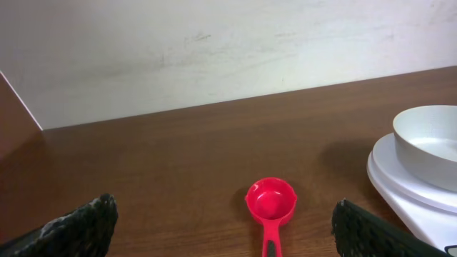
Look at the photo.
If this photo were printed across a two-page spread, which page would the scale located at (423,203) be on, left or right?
right
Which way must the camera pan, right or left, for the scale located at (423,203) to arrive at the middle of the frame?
right
